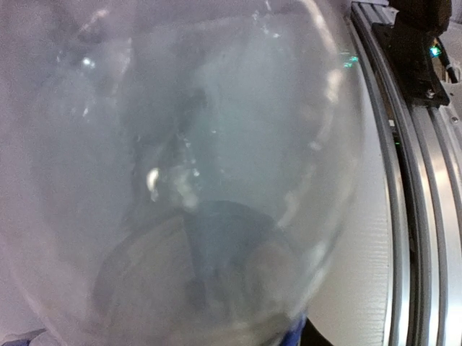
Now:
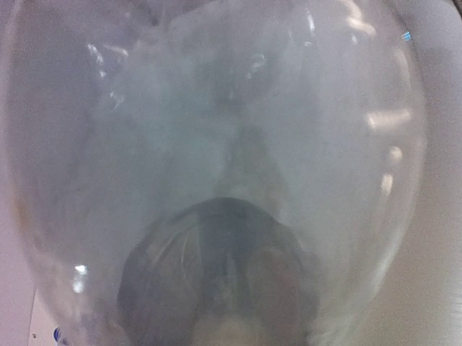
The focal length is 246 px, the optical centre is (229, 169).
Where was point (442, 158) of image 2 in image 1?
[331, 189]
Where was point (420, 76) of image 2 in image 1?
[317, 121]
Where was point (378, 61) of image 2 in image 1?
[282, 108]
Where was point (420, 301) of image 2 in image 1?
[321, 303]
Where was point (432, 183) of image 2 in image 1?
[323, 209]
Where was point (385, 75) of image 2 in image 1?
[286, 120]
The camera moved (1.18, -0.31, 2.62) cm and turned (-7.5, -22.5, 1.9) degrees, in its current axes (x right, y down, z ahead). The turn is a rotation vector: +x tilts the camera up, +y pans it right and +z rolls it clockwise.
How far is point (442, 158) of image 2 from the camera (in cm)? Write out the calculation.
In image 1: (331, 189)
Lens distortion: too large to triangulate
Depth by eye: about 13.1 cm
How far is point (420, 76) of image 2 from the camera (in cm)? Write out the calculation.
In image 1: (317, 121)
Lens distortion: too large to triangulate
Depth by eye: about 15.9 cm
